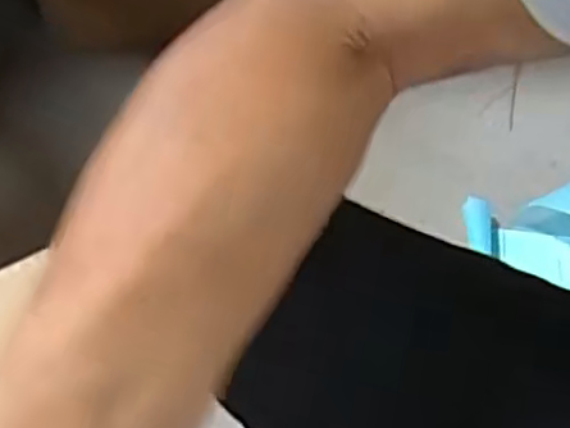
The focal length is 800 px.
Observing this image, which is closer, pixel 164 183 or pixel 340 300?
pixel 164 183

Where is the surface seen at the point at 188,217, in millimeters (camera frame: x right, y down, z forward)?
(-29, 1, 244)

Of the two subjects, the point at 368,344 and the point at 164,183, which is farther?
the point at 368,344

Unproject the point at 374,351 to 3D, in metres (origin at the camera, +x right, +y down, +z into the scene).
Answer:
(0.051, 0.078, 0.452)

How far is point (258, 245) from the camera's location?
0.269m

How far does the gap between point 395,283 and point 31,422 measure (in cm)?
27.5

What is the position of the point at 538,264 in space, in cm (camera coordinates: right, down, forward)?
(30.0, 6.0, 94.2)

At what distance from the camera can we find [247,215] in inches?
10.41

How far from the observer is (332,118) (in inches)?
11.44

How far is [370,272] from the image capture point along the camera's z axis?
44.0cm

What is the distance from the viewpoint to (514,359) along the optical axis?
17.53 inches

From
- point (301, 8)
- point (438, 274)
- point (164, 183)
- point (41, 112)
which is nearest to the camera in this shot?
point (164, 183)

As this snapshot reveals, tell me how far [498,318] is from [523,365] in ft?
0.101

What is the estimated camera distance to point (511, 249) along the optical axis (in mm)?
948

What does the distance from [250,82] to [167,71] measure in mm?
28

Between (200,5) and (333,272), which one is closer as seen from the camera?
(333,272)

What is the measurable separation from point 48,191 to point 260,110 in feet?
2.777

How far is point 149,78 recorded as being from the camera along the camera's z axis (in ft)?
0.877

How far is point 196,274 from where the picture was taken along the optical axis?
245 mm

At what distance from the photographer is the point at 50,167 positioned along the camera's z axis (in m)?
1.052

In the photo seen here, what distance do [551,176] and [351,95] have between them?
2.581 feet

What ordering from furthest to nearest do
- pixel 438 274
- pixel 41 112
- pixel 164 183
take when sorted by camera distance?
pixel 41 112 > pixel 438 274 > pixel 164 183
